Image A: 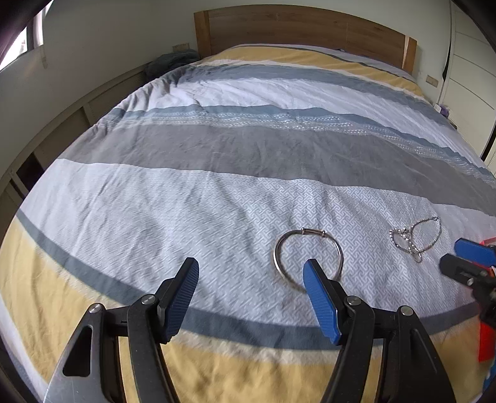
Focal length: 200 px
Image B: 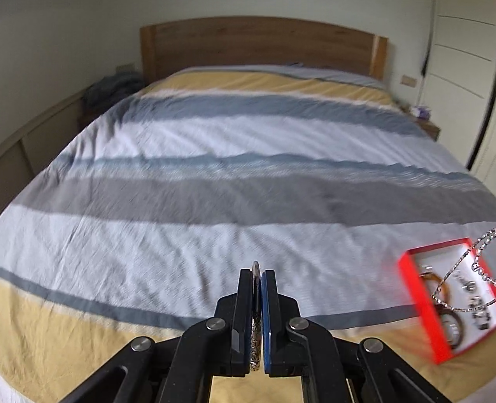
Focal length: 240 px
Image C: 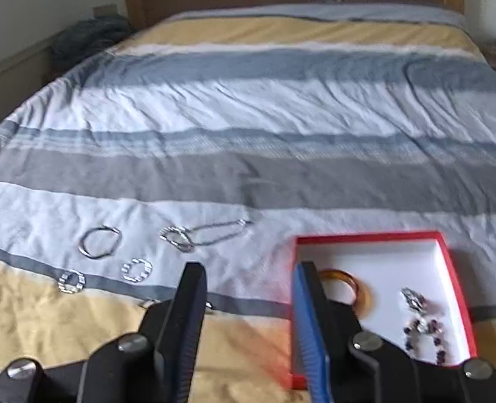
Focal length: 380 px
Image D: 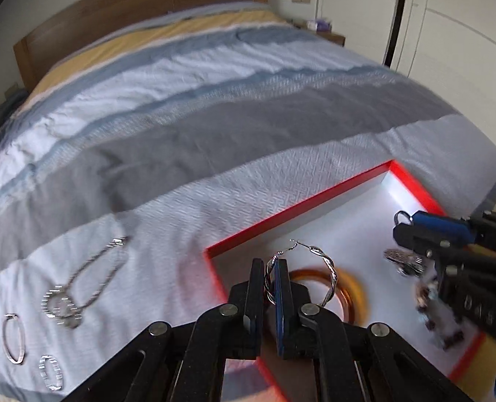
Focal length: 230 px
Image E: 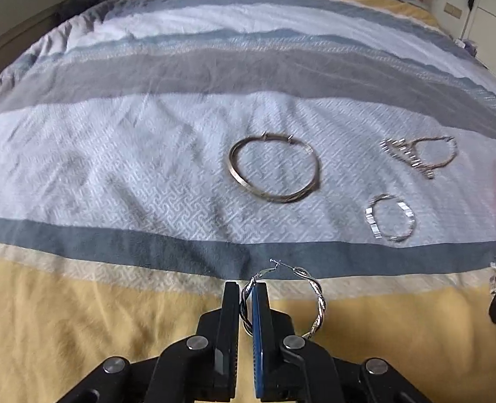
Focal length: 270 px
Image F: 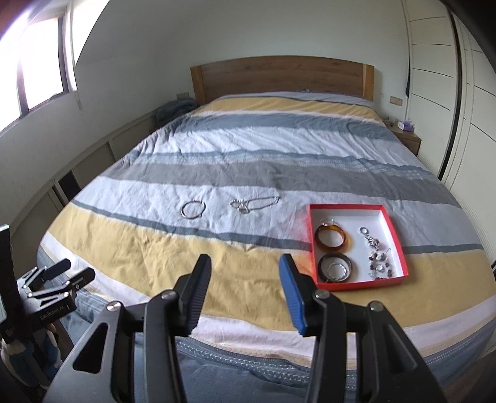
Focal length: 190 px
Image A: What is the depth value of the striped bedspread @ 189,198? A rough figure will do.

Looks like 24 cm.

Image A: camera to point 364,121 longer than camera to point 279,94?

no

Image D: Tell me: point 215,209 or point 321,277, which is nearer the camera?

Should be point 321,277.

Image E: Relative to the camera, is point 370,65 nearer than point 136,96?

no

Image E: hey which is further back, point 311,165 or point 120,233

Point 311,165, it's more distant.

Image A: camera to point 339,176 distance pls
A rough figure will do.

It's 26 cm away.

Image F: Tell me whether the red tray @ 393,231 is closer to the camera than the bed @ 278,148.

yes

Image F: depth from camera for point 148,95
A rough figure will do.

Around 160 cm.

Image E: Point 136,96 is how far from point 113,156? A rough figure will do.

Close to 11 cm.

